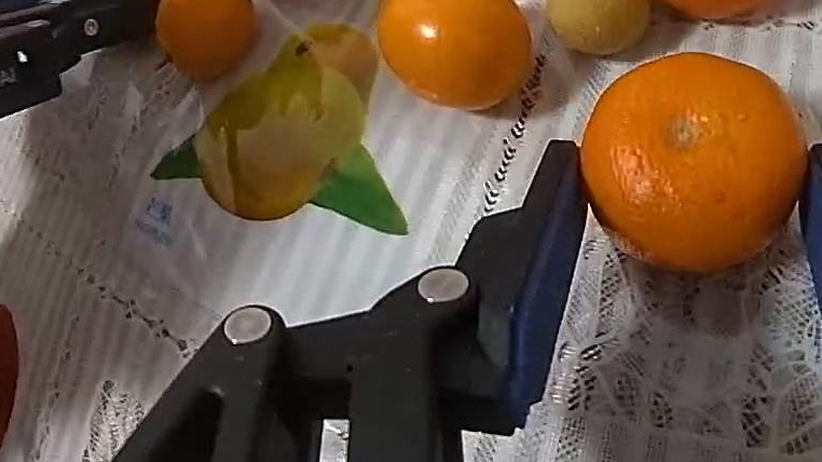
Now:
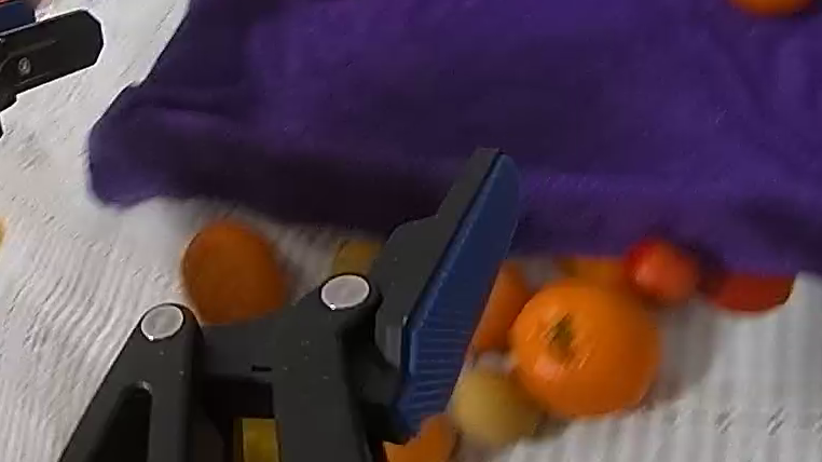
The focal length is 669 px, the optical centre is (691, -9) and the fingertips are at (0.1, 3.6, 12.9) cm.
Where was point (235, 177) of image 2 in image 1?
out of view
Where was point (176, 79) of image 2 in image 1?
out of view
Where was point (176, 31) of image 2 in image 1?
out of view
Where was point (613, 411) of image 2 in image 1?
[738, 14]
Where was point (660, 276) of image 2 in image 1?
out of view
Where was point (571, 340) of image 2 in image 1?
out of view
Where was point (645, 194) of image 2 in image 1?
out of view
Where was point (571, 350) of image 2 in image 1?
out of view
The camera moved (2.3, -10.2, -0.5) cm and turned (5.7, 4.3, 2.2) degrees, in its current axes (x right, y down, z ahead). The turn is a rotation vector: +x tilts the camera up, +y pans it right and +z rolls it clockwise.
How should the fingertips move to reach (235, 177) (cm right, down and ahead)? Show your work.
Same point in image 1: out of view, so can't triangulate
Depth ≈ 20.8 cm
Right of the camera ≈ -17.8 cm
Down from the camera ≈ 7.2 cm
Offset = (right, down, depth) - fingertips = (-17.8, 7.2, 20.8) - (0.1, 3.6, 12.9) = (-17.9, 3.6, 7.9) cm
Would closing now pinch that exact spot? no
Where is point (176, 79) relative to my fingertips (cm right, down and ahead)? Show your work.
Same point in image 1: out of view, so can't triangulate
Depth ≈ 22.7 cm
Right of the camera ≈ -22.7 cm
Down from the camera ≈ 3.9 cm
Offset = (right, down, depth) - fingertips = (-22.7, 3.9, 22.7) - (0.1, 3.6, 12.9) = (-22.8, 0.3, 9.8) cm
Would closing now pinch that exact spot? no
